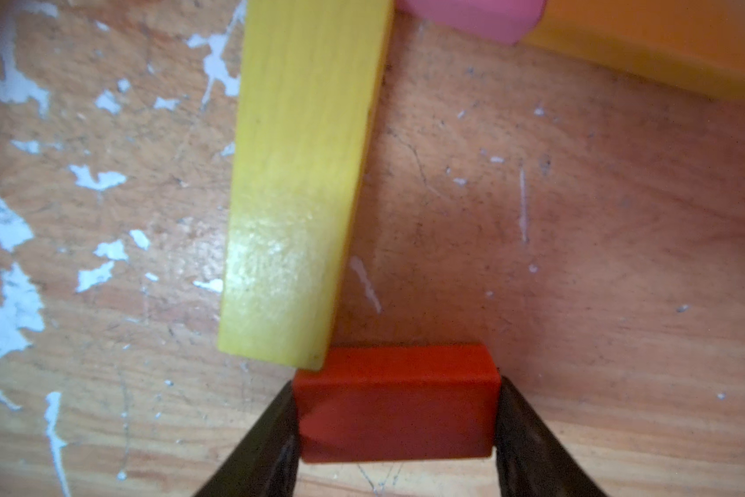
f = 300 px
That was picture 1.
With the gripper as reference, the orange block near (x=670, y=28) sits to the right.
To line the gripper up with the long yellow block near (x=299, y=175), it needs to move 2.5 cm to the left.
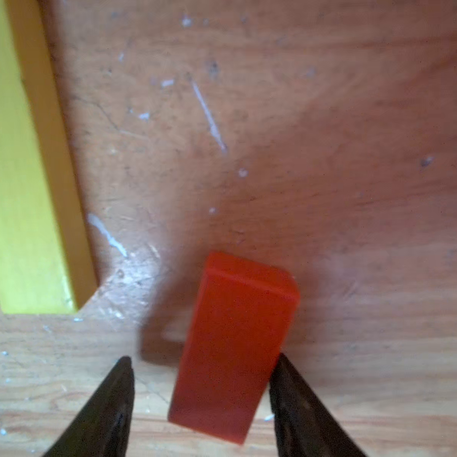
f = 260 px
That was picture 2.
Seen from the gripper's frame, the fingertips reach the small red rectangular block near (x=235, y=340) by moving 1.0 cm to the right, 2.1 cm up and 0.5 cm back.
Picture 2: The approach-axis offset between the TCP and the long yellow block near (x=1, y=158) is 1.3 cm.
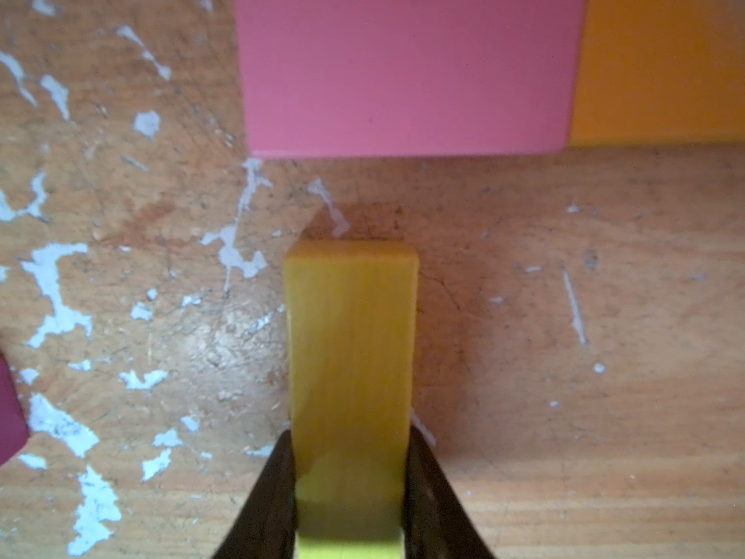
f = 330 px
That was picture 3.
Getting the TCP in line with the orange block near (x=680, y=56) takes 5.8 cm to the right and 9.2 cm up.
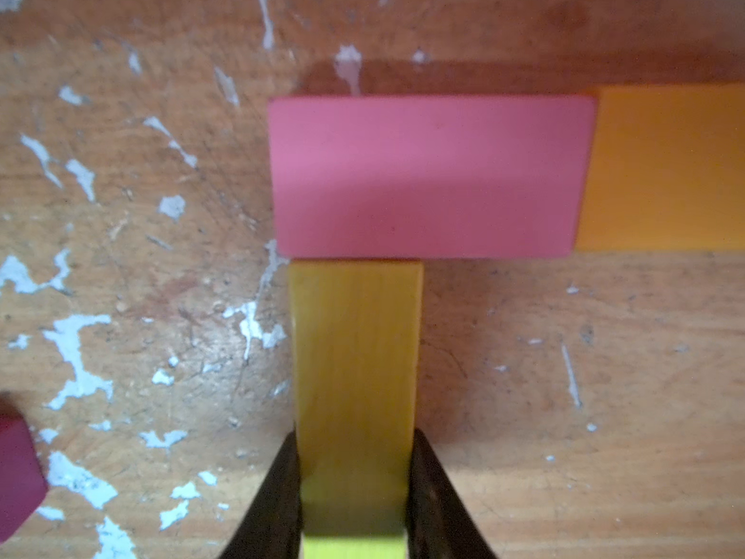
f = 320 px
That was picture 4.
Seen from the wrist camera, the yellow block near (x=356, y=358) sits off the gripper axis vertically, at 3.7 cm up.
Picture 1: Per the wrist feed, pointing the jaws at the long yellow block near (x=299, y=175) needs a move up.
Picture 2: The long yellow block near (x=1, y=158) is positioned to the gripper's left.
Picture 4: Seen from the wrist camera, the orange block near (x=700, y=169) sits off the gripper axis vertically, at 7.6 cm up.
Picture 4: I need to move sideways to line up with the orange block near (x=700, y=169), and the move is 6.5 cm to the right.
